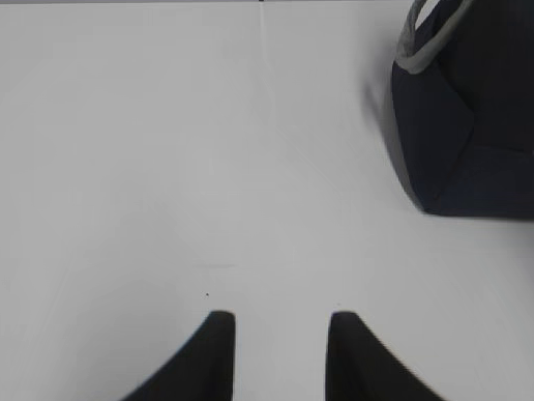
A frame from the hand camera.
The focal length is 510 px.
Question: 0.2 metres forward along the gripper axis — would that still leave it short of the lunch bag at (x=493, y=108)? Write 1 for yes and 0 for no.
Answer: 1

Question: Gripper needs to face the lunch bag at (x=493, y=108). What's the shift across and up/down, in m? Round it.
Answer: 0.16 metres right / 0.01 metres up

